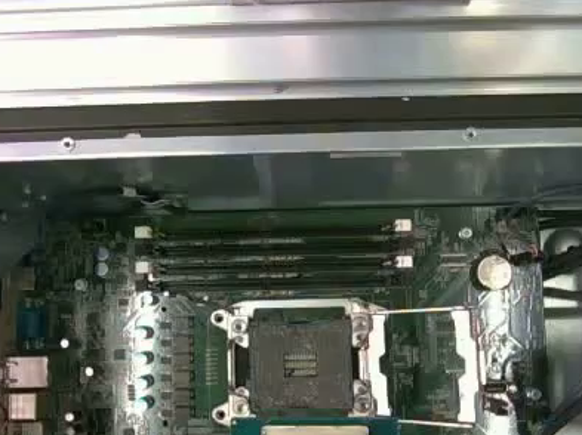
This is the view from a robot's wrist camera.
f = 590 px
The spot at (128, 67) or the spot at (362, 101): which one is nearer the camera? Answer in a sentence.
For the spot at (128, 67) versus the spot at (362, 101), closer to the camera is the spot at (362, 101).
Which would the camera see as farther away: the spot at (427, 243) or the spot at (415, 144)? Answer in a sentence.
Measured from the camera, the farther of the spot at (427, 243) and the spot at (415, 144) is the spot at (427, 243).
Does the spot at (375, 391) fall at a range of less than 160mm from the camera?
nope
Any idea how far the spot at (123, 230) is from the spot at (128, 67)? Answer in a sentence.
The spot at (128, 67) lies at a distance from the spot at (123, 230) of about 109mm.
Estimate the camera's range to the spot at (256, 197). Answer in a sentence.
The estimated depth of the spot at (256, 197) from the camera is 330mm.
does the spot at (123, 230) exceed 220mm in distance from the camera
yep
